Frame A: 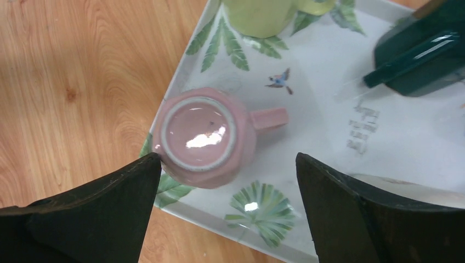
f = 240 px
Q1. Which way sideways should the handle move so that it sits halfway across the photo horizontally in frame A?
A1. Left

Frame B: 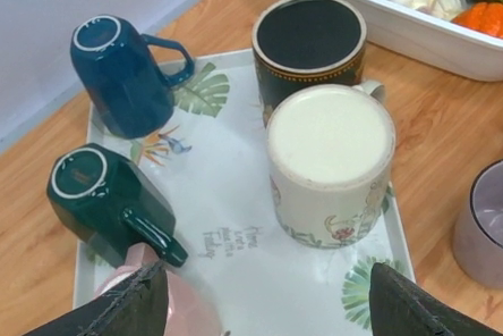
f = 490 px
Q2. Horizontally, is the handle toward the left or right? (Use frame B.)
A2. Left

